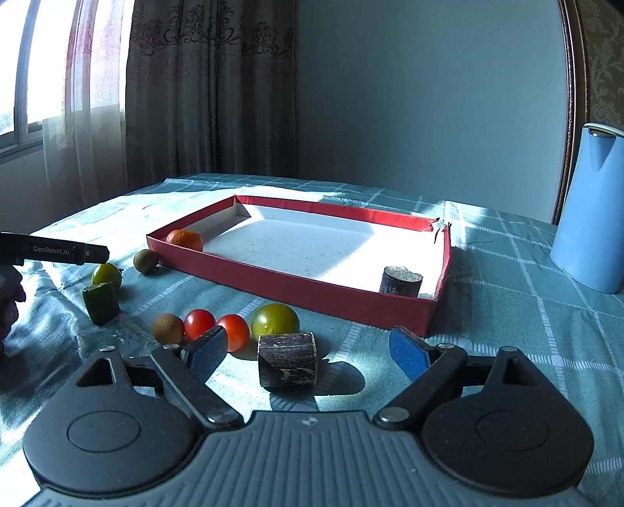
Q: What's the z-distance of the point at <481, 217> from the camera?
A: about 50 centimeters
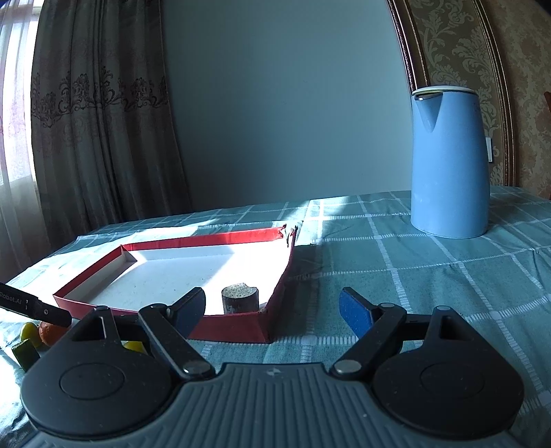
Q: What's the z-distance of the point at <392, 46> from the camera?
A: about 77 centimeters
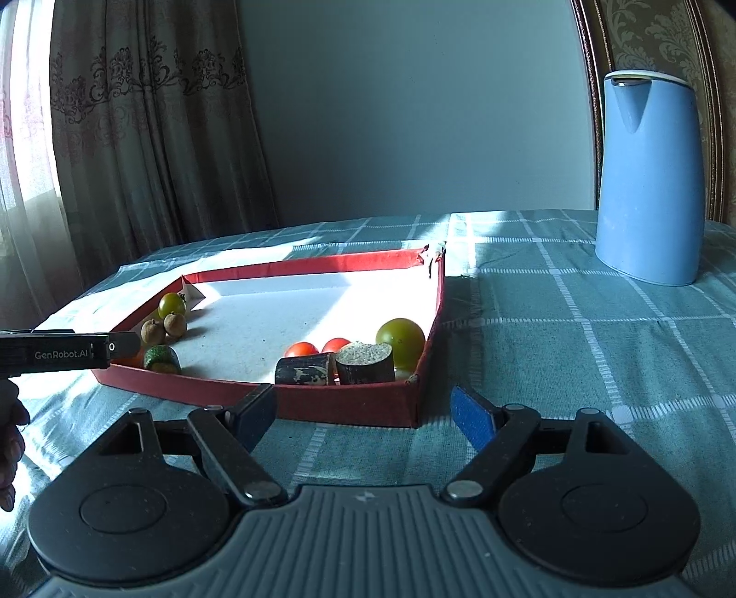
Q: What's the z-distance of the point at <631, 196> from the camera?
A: about 27 centimeters
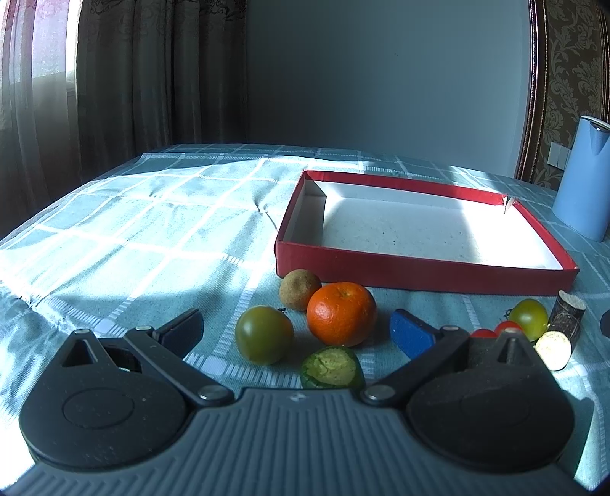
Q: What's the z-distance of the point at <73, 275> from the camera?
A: about 21 centimeters
